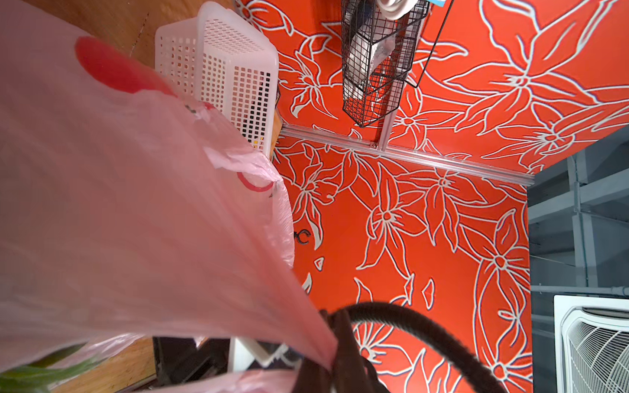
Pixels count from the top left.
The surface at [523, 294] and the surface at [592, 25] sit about 68.7 cm from each other.
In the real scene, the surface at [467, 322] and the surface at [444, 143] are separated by 52.3 cm, point to point.
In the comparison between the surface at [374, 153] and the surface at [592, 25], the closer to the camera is the surface at [592, 25].
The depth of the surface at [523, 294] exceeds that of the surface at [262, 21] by 15.7 cm.
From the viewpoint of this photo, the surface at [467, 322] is 74.3 cm away.
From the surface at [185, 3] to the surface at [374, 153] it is 70.1 cm.
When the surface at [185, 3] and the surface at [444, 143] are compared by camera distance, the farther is the surface at [444, 143].
